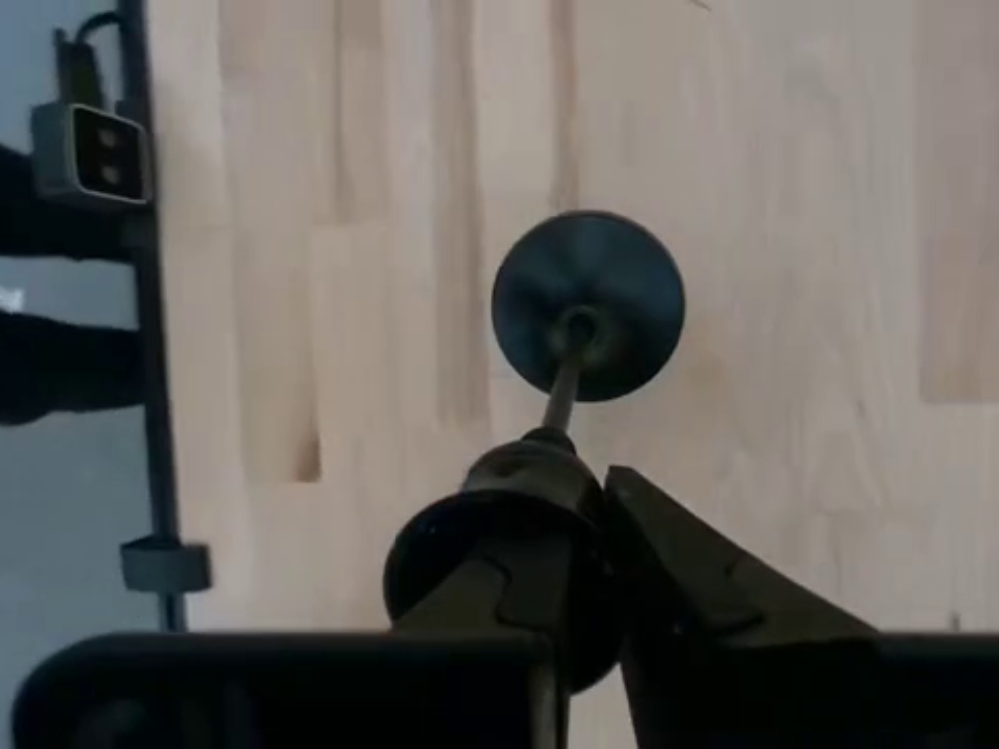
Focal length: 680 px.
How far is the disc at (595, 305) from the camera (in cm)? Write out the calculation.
Real span ≈ 6.1 cm
Endpoints: (492, 305), (683, 305)
Apparent span = 683 − 492 = 191 px
Depth = focal length × real span / apparent span = 680 × 6.1 / 191 = 21.7 cm
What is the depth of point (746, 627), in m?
0.06
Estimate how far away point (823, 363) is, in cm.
28.8
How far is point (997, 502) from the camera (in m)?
0.27
